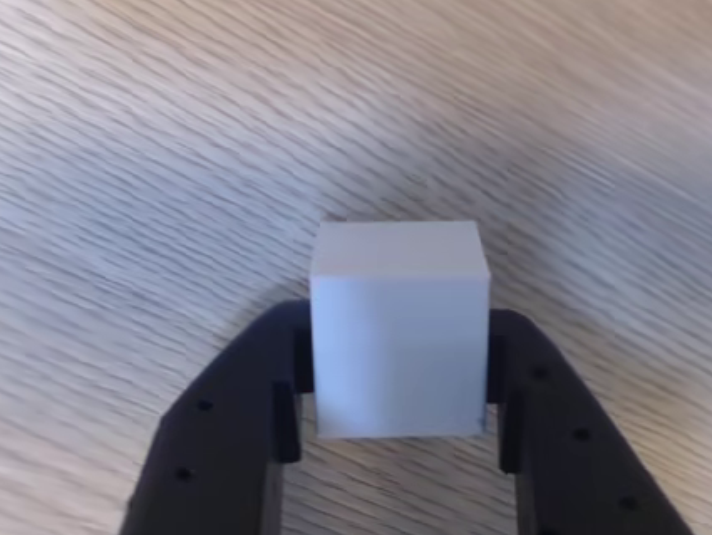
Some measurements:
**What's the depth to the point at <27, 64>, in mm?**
120 mm.

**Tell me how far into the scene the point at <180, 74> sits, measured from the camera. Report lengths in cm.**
12.2 cm.

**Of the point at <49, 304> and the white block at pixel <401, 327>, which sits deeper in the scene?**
The point at <49, 304>.

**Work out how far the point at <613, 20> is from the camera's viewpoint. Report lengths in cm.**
12.8 cm.

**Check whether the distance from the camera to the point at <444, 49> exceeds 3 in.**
Yes.

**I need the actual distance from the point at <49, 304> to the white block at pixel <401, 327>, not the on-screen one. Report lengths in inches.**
2.9 in.

